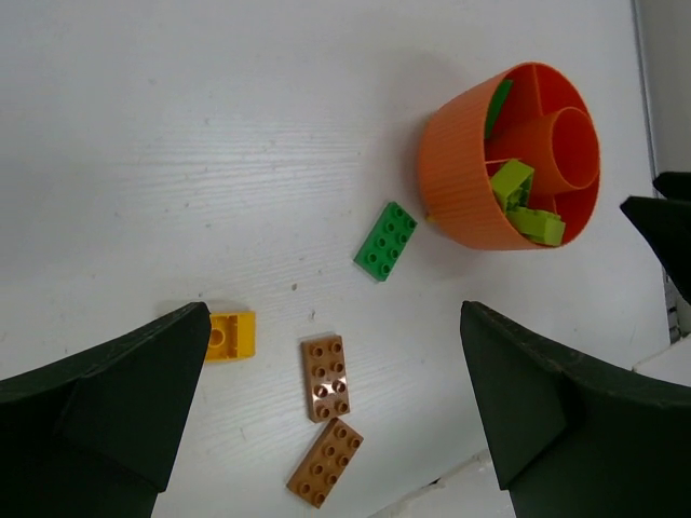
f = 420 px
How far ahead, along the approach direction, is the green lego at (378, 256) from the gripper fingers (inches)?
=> 5.9
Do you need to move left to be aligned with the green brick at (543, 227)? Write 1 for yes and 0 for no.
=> 0
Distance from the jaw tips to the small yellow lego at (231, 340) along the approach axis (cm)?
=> 5.9
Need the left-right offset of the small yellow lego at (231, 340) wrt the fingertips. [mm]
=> 73 left
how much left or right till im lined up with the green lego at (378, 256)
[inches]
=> 1.2 right
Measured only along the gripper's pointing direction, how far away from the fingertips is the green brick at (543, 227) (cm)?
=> 13.0
